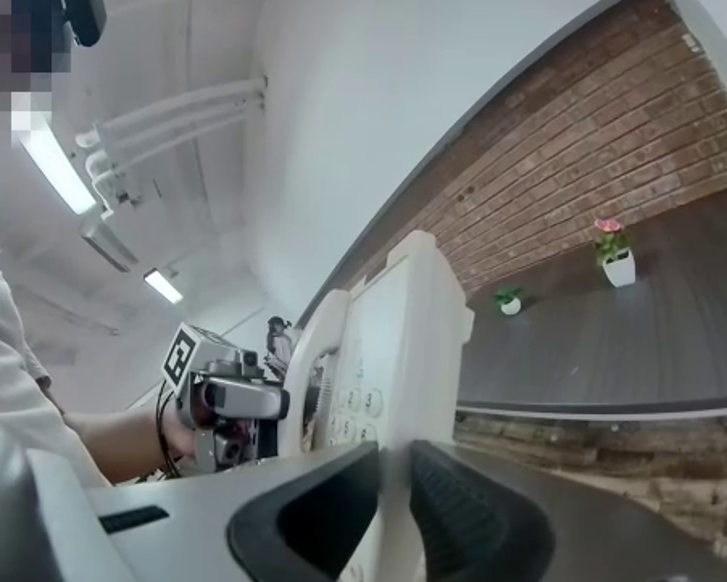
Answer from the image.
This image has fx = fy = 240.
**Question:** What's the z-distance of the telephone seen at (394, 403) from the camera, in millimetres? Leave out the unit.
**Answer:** 108

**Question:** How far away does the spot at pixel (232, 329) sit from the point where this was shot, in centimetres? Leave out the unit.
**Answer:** 445.2

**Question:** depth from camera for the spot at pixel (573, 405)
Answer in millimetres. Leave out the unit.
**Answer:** 261

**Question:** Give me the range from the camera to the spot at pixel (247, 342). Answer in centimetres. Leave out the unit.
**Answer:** 449.3

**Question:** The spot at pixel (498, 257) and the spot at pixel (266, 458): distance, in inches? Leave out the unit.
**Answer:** 47.7

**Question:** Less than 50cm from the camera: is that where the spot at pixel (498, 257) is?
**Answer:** no

